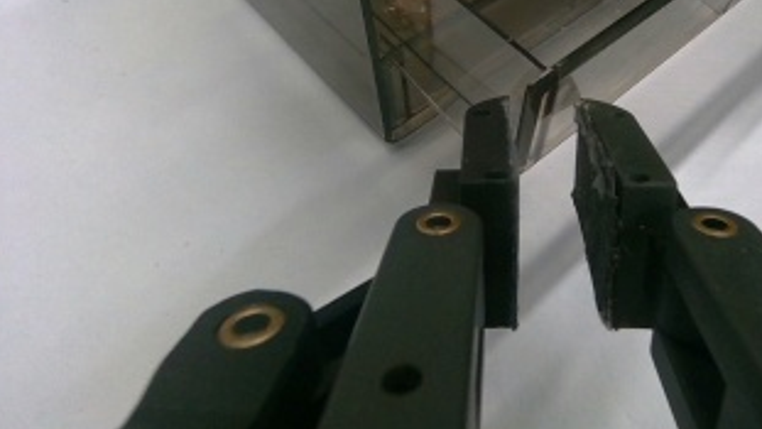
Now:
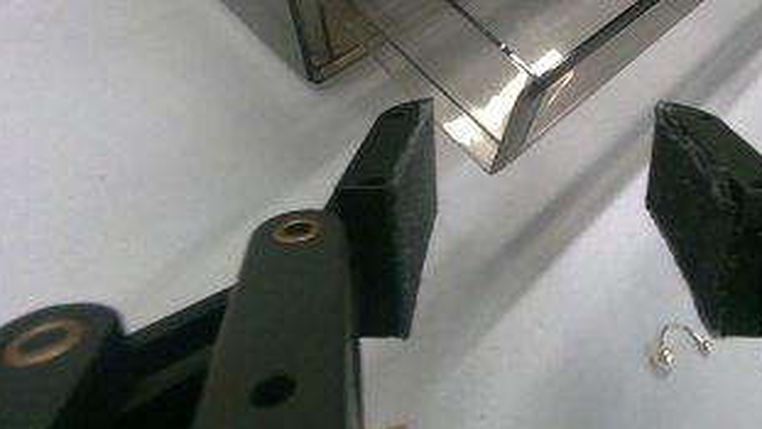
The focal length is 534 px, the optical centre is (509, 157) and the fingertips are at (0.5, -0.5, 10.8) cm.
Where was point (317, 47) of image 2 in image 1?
[396, 110]
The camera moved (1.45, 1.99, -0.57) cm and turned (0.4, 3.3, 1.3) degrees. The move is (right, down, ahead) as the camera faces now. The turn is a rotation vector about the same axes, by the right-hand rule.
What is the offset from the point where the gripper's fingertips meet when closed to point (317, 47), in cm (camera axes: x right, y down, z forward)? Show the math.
Same point in image 1: (396, 110)
Lens distortion: small
Without the rotation = (396, 110) rotated by (-0.4, -3.3, -1.3) degrees = (362, 116)
Parallax in y = 116 - 47 = 69 px
Pixels from centre = 116 - 157 = -41 px
Depth = (focal length * move down - pixels from centre * move ahead) / parallax = (534 * 1.99 - (-41) * (-0.57)) / 69 = (1062.66 - 23.37) / 69 = 1039.29 / 69 = 15.1 cm
Right of the camera = (x - centre x) * depth / focal length = (317 - 509) * 15.1 / 534 = -5.4 cm
Down from the camera = (y - centre y) * depth / focal length = (47 - 157) * 15.1 / 534 = -3.1 cm
From the fingertips = (right, down, depth) - fingertips = (-5.4, -3.1, 15.1) - (0.5, -0.5, 10.8) = (-5.9, -2.6, 4.3) cm
Is that point where the fingertips would close? no
